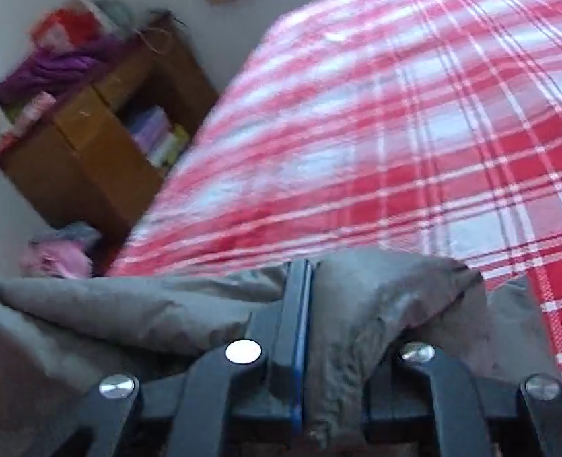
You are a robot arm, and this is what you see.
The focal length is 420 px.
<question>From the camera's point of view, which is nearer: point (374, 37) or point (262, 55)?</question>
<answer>The closer one is point (374, 37).</answer>
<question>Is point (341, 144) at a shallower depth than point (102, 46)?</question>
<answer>yes</answer>
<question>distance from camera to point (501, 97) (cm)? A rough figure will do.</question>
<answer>I'd say 42 cm.</answer>
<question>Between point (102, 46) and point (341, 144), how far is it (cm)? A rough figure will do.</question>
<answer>Estimated: 152 cm.</answer>
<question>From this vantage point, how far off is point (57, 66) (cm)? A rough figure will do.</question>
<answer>That's 145 cm.</answer>
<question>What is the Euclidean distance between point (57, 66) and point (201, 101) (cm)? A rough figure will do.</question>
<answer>That's roughly 90 cm.</answer>
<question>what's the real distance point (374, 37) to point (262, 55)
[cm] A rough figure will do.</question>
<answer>About 38 cm.</answer>
